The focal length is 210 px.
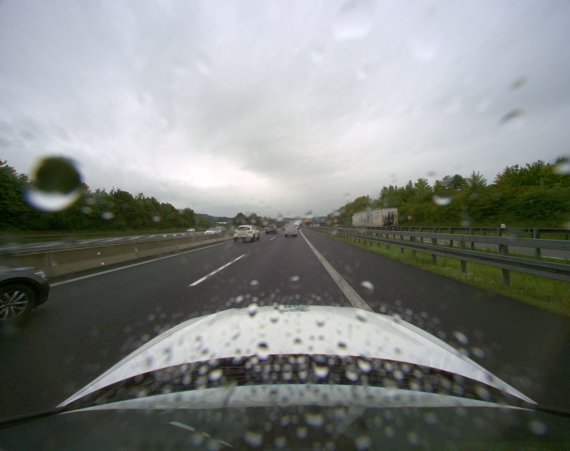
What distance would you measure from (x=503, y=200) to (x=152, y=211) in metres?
81.4

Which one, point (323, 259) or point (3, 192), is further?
point (3, 192)

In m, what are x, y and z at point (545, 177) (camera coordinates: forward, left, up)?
(21.52, -25.92, 4.65)

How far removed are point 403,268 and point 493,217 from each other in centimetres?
2492

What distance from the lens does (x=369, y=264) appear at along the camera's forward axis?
809cm

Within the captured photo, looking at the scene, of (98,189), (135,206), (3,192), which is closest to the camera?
(3,192)

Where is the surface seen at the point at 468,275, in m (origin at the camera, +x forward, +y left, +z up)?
(6.45, -5.43, -1.52)

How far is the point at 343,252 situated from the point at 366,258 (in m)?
2.35

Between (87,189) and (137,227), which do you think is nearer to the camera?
(87,189)

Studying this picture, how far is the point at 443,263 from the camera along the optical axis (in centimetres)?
797

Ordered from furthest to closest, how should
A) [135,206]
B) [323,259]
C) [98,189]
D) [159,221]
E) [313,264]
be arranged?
[159,221] > [135,206] > [98,189] > [323,259] > [313,264]

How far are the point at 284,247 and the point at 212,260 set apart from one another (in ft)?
20.5

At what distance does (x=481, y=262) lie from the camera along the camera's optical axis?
554 centimetres

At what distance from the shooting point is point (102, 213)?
4624 centimetres

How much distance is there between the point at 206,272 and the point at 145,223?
68.6 m

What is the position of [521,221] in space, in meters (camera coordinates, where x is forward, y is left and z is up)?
(20.54, -22.39, 0.23)

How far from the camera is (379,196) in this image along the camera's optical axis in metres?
66.4

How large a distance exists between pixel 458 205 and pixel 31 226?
62.5m

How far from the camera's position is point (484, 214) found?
2539cm

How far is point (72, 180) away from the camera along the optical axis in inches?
1714

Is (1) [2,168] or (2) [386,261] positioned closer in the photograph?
(2) [386,261]

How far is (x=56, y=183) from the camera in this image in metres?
42.9

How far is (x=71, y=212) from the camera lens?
40.5 metres
